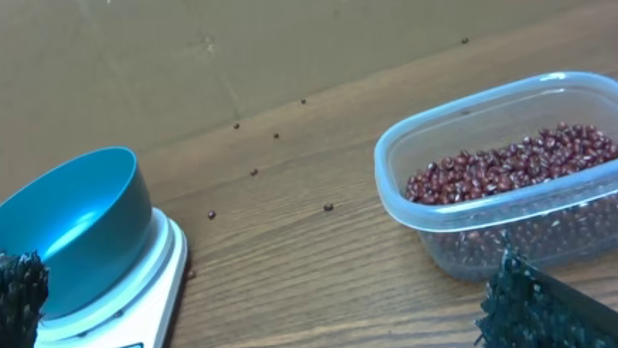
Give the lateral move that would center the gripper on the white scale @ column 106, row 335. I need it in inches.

4.9 in left.

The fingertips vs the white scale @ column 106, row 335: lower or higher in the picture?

Higher.

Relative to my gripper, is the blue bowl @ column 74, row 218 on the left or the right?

Left.

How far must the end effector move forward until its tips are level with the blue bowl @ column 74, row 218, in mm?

301 mm.

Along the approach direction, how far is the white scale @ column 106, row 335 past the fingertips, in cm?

16.9 cm.

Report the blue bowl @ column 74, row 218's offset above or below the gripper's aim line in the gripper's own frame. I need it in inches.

8.5 in down.

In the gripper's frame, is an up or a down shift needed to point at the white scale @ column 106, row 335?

Down.

